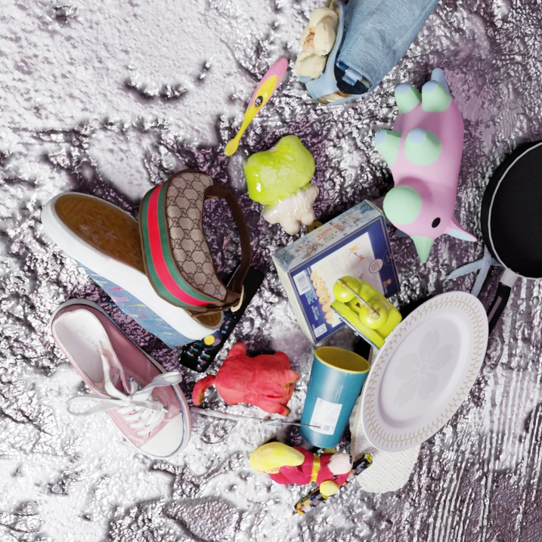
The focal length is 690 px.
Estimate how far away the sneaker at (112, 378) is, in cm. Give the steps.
Opposite edges: (50, 328), (187, 443)
Physical span parallel to the image plane ≈ 20.9 cm
Span in the image = √((187 - 50)² + (443 - 328)²) = 179 px
Depth = focal length × physical span / span in the image = 690 × 20.9 / 179 = 80.6 cm
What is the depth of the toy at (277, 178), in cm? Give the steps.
Opposite edges: (265, 150), (309, 225)
Physical span parallel to the image plane ≈ 10.6 cm
Span in the image = √((309 - 265)² + (225 - 150)²) = 87 px
Depth = focal length × physical span / span in the image = 690 × 10.6 / 87 = 84.1 cm
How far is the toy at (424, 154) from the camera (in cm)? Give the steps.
Opposite edges: (401, 83), (424, 263)
Physical span parallel to the image plane ≈ 23.3 cm
Span in the image = √((424 - 401)² + (263 - 83)²) = 181 px
Depth = focal length × physical span / span in the image = 690 × 23.3 / 181 = 88.8 cm
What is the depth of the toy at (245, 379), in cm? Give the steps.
Opposite edges: (196, 382), (292, 394)
Physical span parallel to the image plane ≈ 12.2 cm
Span in the image = √((292 - 196)² + (394 - 382)²) = 97 px
Depth = focal length × physical span / span in the image = 690 × 12.2 / 97 = 86.8 cm
